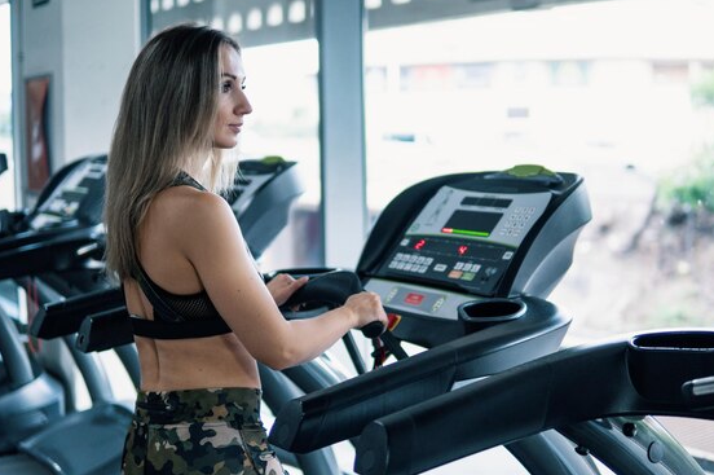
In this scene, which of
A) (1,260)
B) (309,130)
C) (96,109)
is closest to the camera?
(1,260)

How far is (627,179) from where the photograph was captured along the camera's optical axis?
126 inches

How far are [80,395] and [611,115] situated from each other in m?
3.36

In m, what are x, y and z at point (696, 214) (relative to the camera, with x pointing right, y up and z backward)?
(0.95, 0.07, -2.96)

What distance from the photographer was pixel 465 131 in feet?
12.3

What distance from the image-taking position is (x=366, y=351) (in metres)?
4.16

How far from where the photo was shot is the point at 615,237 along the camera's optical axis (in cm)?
335

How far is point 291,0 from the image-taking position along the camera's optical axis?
14.1 ft

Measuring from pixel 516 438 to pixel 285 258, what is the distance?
3503 mm

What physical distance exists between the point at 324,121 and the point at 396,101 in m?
0.29

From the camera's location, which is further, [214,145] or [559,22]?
[559,22]

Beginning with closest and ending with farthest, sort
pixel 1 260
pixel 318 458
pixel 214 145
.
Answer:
pixel 214 145 → pixel 318 458 → pixel 1 260

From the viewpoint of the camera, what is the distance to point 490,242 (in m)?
2.18

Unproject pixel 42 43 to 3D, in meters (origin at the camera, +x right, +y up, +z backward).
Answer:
(-1.58, 0.97, -5.36)

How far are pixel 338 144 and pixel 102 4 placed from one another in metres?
1.86

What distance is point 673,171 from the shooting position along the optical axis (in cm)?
299

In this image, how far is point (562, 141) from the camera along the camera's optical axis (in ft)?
11.1

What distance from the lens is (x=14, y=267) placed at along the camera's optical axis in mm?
3365

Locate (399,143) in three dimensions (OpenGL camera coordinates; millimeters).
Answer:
(158, 355, -4002)

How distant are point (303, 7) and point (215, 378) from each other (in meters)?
2.64

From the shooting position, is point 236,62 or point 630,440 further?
point 236,62

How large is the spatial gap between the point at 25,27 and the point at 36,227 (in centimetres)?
173

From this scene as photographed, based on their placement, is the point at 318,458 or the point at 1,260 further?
the point at 1,260
